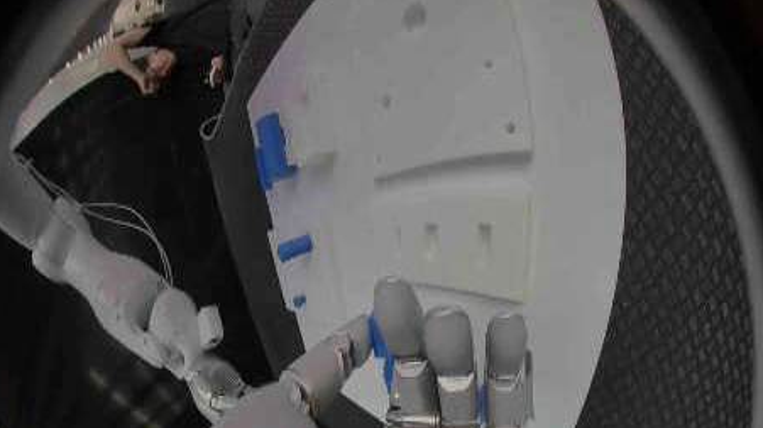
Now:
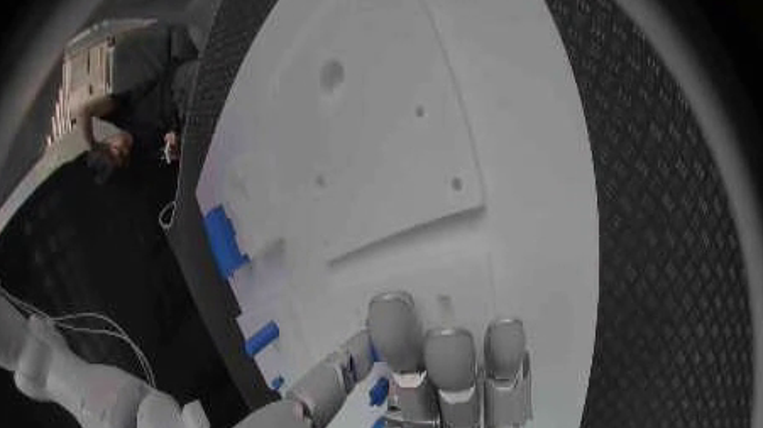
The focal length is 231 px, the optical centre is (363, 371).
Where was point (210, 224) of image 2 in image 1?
[259, 132]
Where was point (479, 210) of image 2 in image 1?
[527, 155]
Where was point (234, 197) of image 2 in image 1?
[292, 107]
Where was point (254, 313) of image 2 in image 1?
[287, 226]
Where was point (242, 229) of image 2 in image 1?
[295, 139]
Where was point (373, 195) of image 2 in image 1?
[433, 123]
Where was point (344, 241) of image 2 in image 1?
[398, 159]
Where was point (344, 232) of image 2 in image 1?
[399, 151]
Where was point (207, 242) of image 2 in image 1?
[249, 155]
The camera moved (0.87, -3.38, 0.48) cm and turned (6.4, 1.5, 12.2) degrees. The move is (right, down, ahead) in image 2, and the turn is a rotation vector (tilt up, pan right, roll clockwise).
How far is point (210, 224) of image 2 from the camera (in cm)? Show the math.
Match in image 1: (259, 132)
Lens distortion: too large to triangulate
Depth ≈ 18.4 cm
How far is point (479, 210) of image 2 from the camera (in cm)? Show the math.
Match in image 1: (527, 155)
Lens distortion: too large to triangulate
Depth ≈ 8.6 cm
